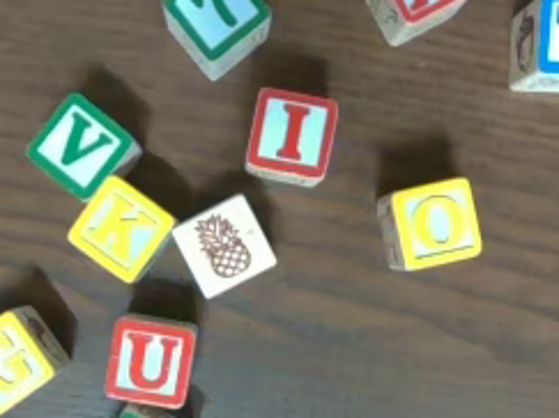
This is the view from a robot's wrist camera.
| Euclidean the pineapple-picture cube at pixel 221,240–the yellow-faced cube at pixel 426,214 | 7.6 cm |
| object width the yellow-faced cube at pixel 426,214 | 3.4 cm |
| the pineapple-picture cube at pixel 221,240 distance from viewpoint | 27.8 cm |
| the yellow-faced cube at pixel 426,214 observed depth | 27.7 cm |
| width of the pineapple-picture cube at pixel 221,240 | 3.0 cm |
